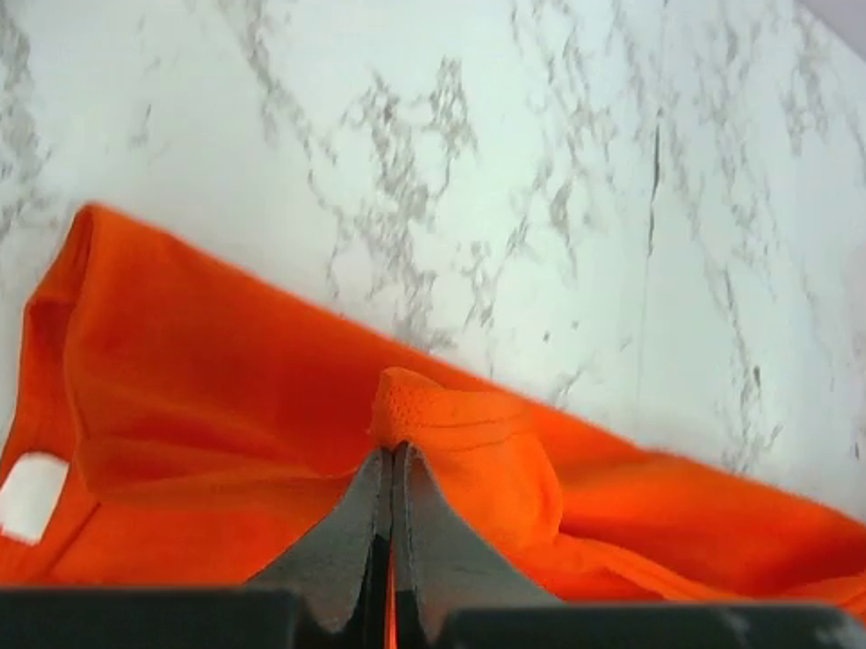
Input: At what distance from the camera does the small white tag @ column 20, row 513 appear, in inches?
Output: 8.9
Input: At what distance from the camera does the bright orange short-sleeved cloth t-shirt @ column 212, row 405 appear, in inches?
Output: 10.4
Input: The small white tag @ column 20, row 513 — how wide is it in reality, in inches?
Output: 0.7
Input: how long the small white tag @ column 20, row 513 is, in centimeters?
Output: 2.8
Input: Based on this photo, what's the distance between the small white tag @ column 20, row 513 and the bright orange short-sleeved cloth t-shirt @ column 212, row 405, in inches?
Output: 2.9
